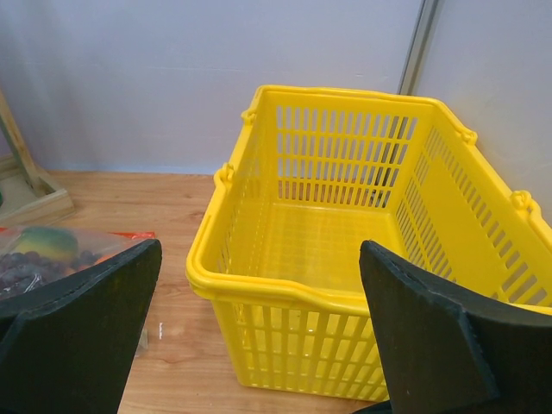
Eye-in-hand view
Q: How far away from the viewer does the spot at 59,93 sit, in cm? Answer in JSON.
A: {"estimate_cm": 69.2}
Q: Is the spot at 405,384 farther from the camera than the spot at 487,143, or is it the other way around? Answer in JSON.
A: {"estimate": "spot at 487,143"}
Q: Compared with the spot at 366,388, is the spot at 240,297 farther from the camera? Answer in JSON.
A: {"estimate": false}
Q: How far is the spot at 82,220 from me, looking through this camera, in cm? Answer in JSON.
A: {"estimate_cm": 64.3}
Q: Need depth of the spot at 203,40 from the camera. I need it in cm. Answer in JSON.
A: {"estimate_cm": 64.4}
